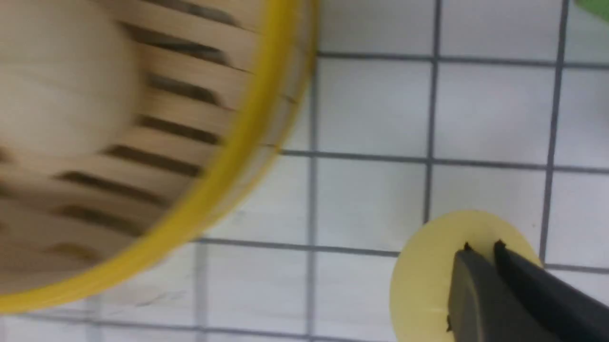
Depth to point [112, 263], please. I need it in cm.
12.9 cm, roughly.

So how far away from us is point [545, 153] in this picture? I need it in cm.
Estimated at 17.9 cm.

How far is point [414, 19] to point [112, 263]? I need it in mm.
Around 144 mm, point to point.

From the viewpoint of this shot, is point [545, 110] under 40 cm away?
yes

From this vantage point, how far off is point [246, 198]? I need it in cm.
19.1 cm.

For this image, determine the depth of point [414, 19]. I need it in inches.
I'd estimate 7.0 in.

